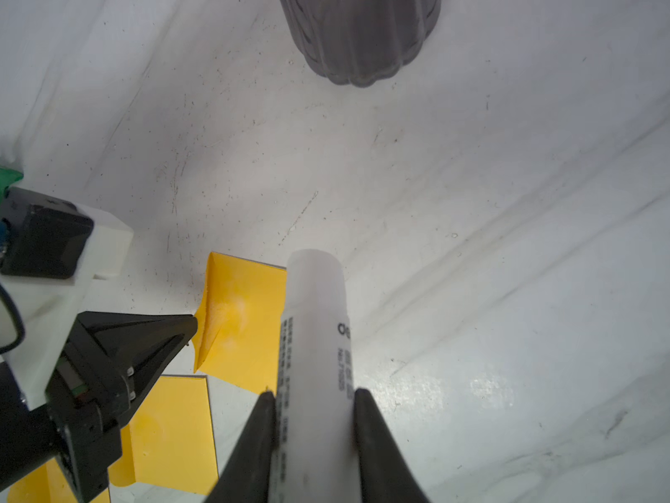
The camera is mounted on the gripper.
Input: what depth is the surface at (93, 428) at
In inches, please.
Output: About 5.2 in.
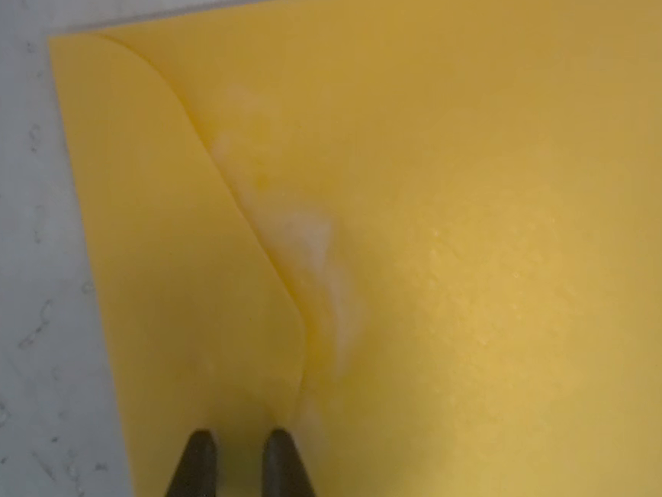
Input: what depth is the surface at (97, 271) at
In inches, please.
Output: About 3.6 in.
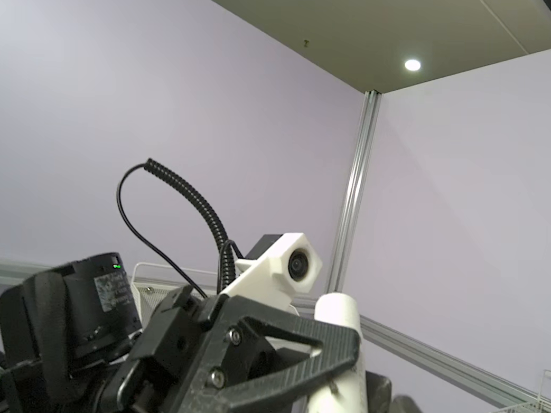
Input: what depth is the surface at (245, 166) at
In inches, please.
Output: About 31.7 in.
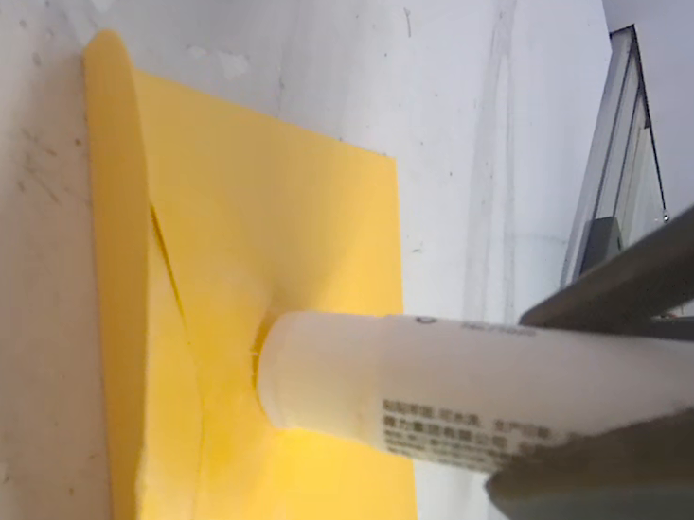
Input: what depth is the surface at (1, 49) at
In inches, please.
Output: About 3.3 in.
